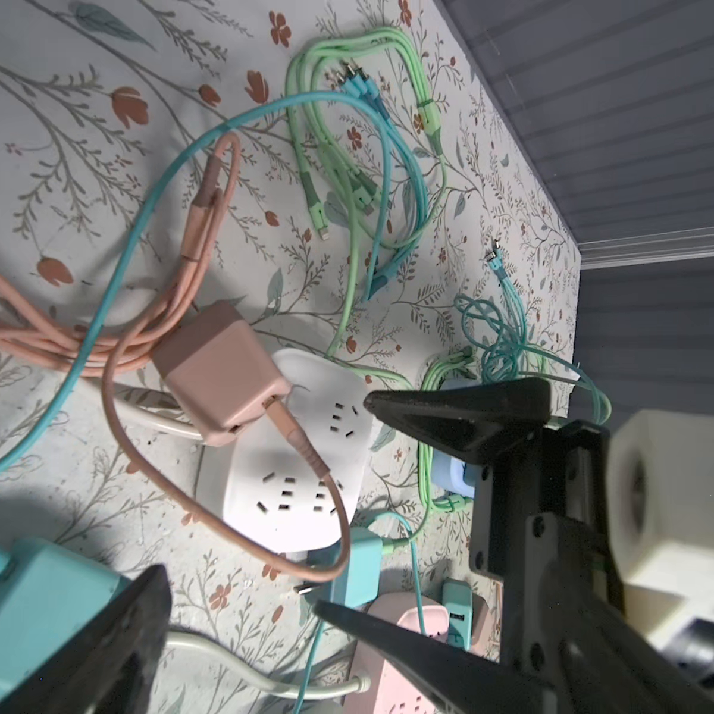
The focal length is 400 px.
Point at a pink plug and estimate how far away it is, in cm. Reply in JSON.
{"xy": [218, 376], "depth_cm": 16.5}
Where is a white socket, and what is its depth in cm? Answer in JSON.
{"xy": [295, 476], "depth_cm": 21.1}
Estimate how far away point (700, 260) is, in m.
0.72
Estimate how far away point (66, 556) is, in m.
0.14
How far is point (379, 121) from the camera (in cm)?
26.6
